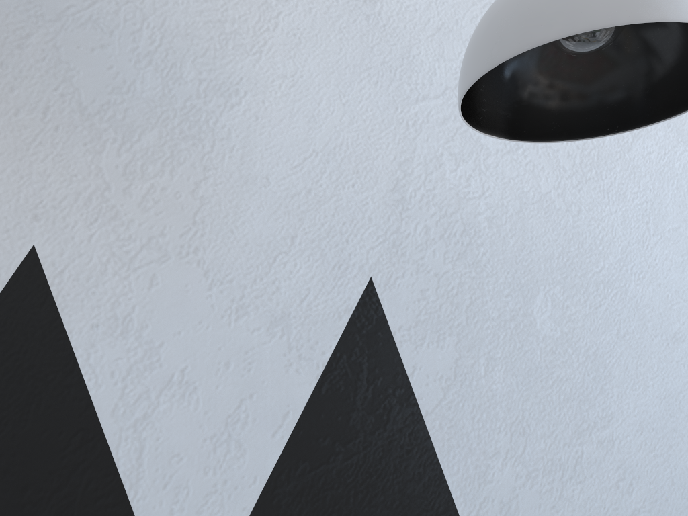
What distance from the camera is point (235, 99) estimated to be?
23.9 inches

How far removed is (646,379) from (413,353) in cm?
31

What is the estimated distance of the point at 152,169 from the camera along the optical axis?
57 centimetres

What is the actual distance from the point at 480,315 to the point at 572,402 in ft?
0.50

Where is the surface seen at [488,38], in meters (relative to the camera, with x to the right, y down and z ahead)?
(0.10, -0.15, 0.41)

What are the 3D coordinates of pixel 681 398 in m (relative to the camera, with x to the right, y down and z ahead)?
(0.42, 0.17, 0.74)

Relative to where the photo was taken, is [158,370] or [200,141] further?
[200,141]

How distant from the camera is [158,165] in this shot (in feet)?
1.87

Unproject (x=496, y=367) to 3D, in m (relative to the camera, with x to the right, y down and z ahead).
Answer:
(0.17, 0.12, 0.66)

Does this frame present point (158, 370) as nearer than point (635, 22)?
No

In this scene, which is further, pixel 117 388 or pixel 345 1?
pixel 345 1

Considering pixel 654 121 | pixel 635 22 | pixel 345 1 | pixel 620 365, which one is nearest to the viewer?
pixel 635 22

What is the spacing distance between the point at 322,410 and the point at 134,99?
35 centimetres

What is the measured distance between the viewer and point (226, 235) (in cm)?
58

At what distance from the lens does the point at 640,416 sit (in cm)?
72

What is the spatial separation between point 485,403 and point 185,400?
0.32 metres

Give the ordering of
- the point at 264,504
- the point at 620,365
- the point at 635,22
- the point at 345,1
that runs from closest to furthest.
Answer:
the point at 635,22 < the point at 264,504 < the point at 345,1 < the point at 620,365

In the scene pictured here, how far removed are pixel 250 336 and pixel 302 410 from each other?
88mm

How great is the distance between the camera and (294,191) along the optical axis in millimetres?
613

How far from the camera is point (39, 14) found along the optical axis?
55 cm

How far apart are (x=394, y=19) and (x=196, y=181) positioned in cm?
30

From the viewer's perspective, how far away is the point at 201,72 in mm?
598

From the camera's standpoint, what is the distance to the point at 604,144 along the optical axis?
2.49 ft
